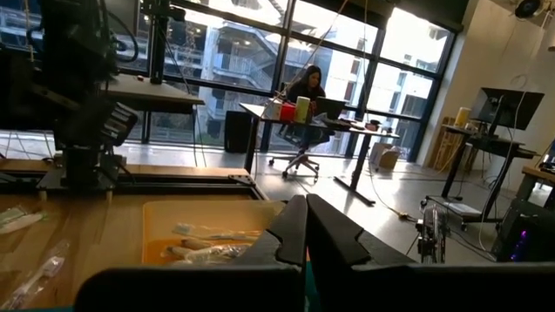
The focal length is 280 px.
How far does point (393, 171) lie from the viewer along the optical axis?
458.7 centimetres

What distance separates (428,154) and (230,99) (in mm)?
3503

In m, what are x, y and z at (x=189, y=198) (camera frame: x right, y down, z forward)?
(-0.201, 0.097, 0.647)

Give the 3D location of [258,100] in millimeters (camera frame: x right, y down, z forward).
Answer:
(-254, -739, 3761)

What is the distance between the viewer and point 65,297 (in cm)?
34.0

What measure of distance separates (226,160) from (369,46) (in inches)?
104.43

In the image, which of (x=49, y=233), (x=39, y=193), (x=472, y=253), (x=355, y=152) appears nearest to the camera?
(x=49, y=233)

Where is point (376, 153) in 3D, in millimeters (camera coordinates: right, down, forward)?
(1592, -36, 4471)

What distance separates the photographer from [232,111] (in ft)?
11.517

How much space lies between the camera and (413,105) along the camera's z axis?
15.342 ft

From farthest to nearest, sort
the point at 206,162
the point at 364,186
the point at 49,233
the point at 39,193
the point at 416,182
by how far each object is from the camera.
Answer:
the point at 416,182
the point at 364,186
the point at 206,162
the point at 39,193
the point at 49,233

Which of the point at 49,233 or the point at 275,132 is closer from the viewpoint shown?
the point at 49,233

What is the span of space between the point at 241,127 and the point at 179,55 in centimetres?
111.1

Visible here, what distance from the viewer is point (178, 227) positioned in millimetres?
487

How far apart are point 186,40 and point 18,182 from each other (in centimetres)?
314.6

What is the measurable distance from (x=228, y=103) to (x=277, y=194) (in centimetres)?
148.3

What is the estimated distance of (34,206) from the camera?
1.640 ft

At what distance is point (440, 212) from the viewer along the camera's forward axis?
67.98 inches

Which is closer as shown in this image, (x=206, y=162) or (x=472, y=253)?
(x=472, y=253)

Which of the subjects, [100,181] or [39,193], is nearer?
[39,193]

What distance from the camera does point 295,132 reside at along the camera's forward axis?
3.246 metres

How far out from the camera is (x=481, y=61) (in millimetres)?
4335

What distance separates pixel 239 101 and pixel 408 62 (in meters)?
2.733
